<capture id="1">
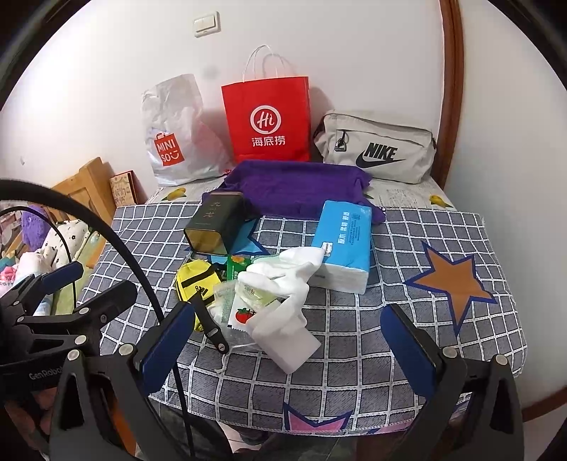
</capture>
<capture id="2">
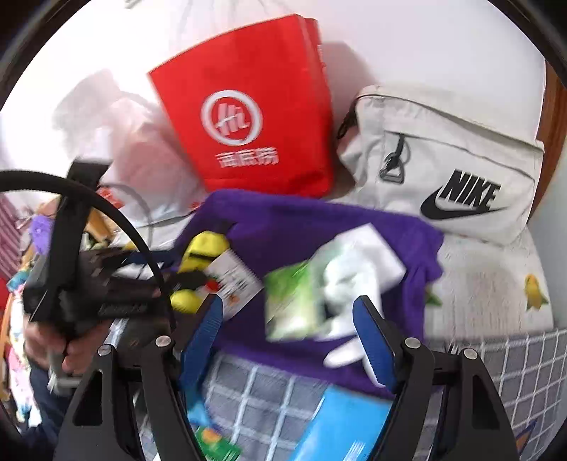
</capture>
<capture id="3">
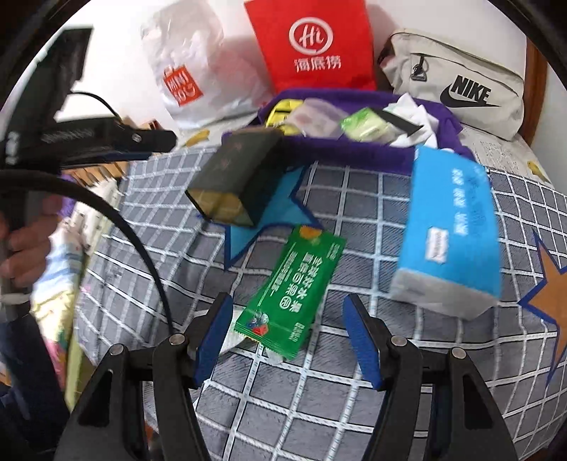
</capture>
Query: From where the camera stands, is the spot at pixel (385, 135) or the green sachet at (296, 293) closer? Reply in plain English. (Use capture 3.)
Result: The green sachet at (296, 293) is in front.
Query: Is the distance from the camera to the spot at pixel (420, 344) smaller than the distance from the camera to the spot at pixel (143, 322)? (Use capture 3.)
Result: Yep.
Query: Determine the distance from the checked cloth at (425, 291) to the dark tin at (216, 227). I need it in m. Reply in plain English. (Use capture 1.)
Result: My estimate is 0.356 m.
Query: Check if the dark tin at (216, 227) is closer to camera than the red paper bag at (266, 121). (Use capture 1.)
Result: Yep.
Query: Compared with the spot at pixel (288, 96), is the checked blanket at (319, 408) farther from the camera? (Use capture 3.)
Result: Nope.
